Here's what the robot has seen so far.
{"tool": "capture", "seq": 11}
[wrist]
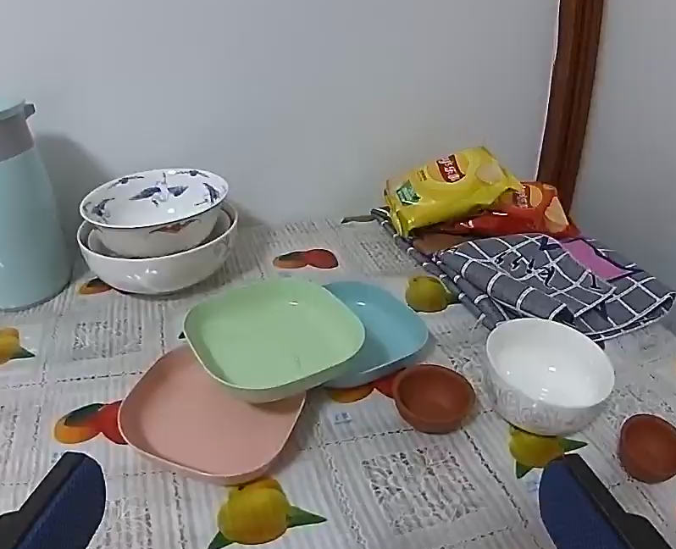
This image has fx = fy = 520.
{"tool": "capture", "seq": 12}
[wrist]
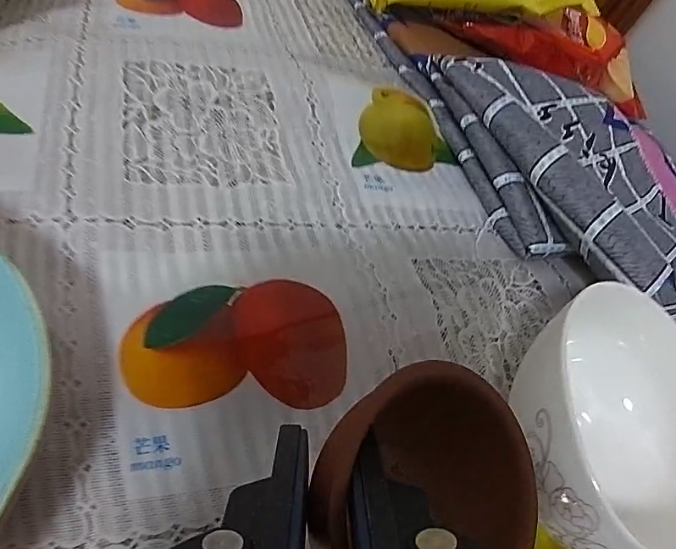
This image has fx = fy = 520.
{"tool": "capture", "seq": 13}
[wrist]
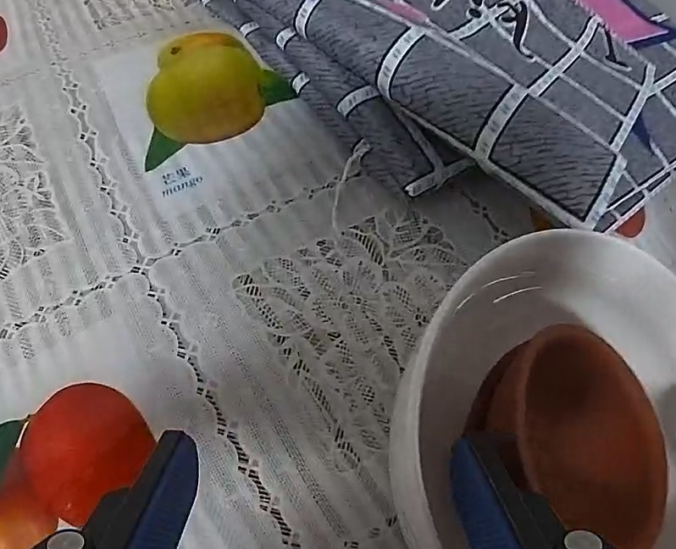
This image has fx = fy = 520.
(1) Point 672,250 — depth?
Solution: approx. 0.225 metres
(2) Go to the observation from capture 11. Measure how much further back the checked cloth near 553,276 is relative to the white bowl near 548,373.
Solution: approx. 0.148 metres
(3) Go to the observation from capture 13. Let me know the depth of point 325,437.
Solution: approx. 0.158 metres
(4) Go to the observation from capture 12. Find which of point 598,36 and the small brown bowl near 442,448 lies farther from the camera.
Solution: point 598,36
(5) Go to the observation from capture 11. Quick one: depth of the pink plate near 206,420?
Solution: approx. 0.411 metres
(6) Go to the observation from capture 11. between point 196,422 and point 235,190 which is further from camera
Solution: point 235,190
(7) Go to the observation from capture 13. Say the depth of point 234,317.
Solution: approx. 0.170 metres
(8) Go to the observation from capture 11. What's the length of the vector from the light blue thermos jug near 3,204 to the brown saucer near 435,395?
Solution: approx. 0.489 metres
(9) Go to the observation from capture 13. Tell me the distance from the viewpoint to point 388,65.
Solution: approx. 0.172 metres
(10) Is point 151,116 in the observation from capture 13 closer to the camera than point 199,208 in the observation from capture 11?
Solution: yes
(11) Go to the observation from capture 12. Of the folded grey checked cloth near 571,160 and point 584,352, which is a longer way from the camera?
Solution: the folded grey checked cloth near 571,160
